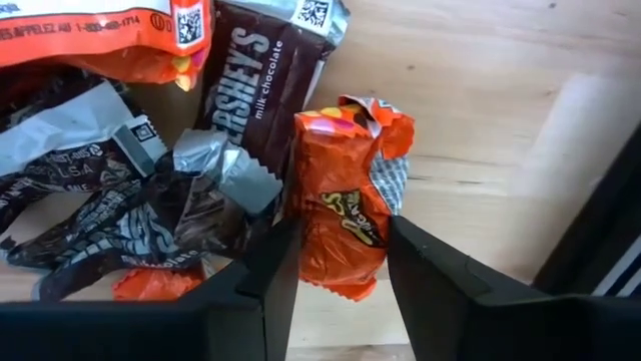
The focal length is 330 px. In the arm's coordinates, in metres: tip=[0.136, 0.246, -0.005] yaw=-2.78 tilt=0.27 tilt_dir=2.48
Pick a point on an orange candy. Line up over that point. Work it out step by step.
Orange candy: at (310, 250)
Going straight down, the gripper lands at: (351, 234)
Gap right in the picture ~ -0.015 m
Gap up in the picture ~ 0.003 m
Picture right, in the arm's axes = (cos(yaw), sin(yaw)) = (cos(-2.78), sin(-2.78)) = (-0.935, -0.354)
Picture up, in the arm's axes = (-sin(yaw), cos(yaw)) = (0.354, -0.935)
Move = gap right * picture right + gap up * picture up = -0.015 * (-0.935, -0.354) + 0.003 * (0.354, -0.935) = (0.015, 0.003) m
Target = tip + move = (0.136, 0.246) + (0.015, 0.003) = (0.151, 0.249) m
Distance to move = sqrt(0.015**2 + 0.003**2) = 0.015 m
Lined up already (within 0.02 m)? 0.015 < 0.02, so yes
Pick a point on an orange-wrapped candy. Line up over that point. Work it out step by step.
Orange-wrapped candy: at (346, 217)
Going straight down, the gripper lands at: (351, 234)
Gap right in the picture ~ -0.004 m
Gap up in the picture ~ 0.014 m
Picture right, in the arm's axes = (cos(yaw), sin(yaw)) = (cos(-2.78), sin(-2.78)) = (-0.935, -0.354)
Picture up, in the arm's axes = (-sin(yaw), cos(yaw)) = (0.354, -0.935)
Move = gap right * picture right + gap up * picture up = -0.004 * (-0.935, -0.354) + 0.014 * (0.354, -0.935) = (0.009, -0.012) m
Target = tip + move = (0.136, 0.246) + (0.009, -0.012) = (0.145, 0.234) m
Distance to move = sqrt(0.009**2 + (-0.012)**2) = 0.015 m
Lined up already (within 0.02 m)? 0.015 < 0.02, so yes
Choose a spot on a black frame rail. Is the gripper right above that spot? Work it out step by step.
Black frame rail: at (601, 250)
Going straight down, the gripper lands at: (351, 234)
Gap right in the picture ~ 0.103 m
Gap up in the picture ~ -0.020 m
Picture right, in the arm's axes = (cos(yaw), sin(yaw)) = (cos(-2.78), sin(-2.78)) = (-0.935, -0.354)
Picture up, in the arm's axes = (-sin(yaw), cos(yaw)) = (0.354, -0.935)
Move = gap right * picture right + gap up * picture up = 0.103 * (-0.935, -0.354) + (-0.020) * (0.354, -0.935) = (-0.103, -0.018) m
Target = tip + move = (0.136, 0.246) + (-0.103, -0.018) = (0.033, 0.228) m
Distance to move = sqrt((-0.103)**2 + (-0.018)**2) = 0.105 m
Lined up (within 0.02 m)? 0.105 >= 0.02, so no
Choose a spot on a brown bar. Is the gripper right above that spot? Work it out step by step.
Brown bar: at (261, 69)
Going straight down, the gripper lands at: (351, 234)
Gap right in the picture ~ -0.024 m
Gap up in the picture ~ 0.055 m
Picture right, in the arm's axes = (cos(yaw), sin(yaw)) = (cos(-2.78), sin(-2.78)) = (-0.935, -0.354)
Picture up, in the arm's axes = (-sin(yaw), cos(yaw)) = (0.354, -0.935)
Move = gap right * picture right + gap up * picture up = -0.024 * (-0.935, -0.354) + 0.055 * (0.354, -0.935) = (0.042, -0.043) m
Target = tip + move = (0.136, 0.246) + (0.042, -0.043) = (0.178, 0.203) m
Distance to move = sqrt(0.042**2 + (-0.043)**2) = 0.060 m
Lined up (within 0.02 m)? 0.060 >= 0.02, so no
